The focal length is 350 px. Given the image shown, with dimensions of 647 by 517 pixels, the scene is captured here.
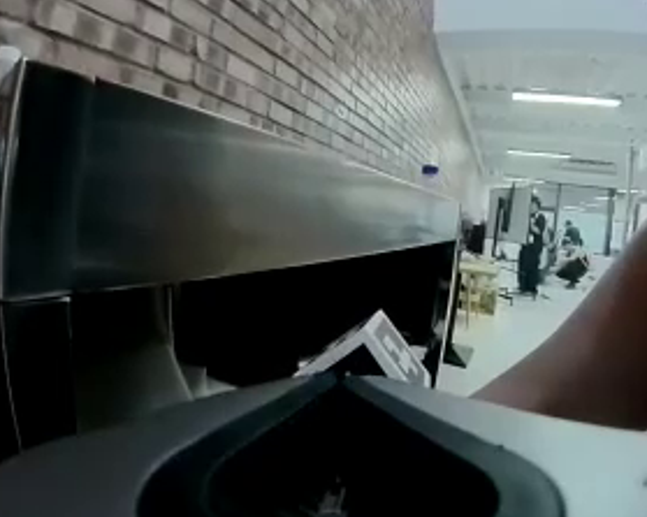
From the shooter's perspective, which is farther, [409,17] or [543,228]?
[543,228]

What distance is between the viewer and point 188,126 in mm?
136

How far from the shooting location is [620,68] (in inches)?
80.37

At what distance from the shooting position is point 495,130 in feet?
13.60

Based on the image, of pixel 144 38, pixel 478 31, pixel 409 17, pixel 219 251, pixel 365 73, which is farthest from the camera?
pixel 478 31

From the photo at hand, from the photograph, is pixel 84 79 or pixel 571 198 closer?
pixel 84 79

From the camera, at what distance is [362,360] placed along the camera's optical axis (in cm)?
20.3

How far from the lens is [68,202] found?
10.2cm

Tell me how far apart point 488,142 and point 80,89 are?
5.06 metres

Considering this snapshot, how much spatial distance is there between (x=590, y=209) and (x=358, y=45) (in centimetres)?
468.8

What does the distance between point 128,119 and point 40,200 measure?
4.3 centimetres

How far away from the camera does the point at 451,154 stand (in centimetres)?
337.3

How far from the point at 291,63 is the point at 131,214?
952mm

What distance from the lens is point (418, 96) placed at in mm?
2089

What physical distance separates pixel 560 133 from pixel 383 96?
358.0 centimetres

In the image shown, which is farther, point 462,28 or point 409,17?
point 462,28

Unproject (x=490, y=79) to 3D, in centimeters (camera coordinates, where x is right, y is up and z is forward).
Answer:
(162.1, 169.7, 289.4)

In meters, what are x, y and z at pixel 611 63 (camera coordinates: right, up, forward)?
(2.310, 1.491, 2.029)

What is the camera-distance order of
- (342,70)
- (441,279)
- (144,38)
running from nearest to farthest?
1. (144,38)
2. (441,279)
3. (342,70)

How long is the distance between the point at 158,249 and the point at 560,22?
2835 mm

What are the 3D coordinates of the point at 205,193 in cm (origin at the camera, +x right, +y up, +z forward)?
(-5.3, 2.8, 15.1)

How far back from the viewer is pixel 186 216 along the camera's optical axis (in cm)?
14.5

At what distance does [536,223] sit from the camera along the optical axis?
452.9 centimetres
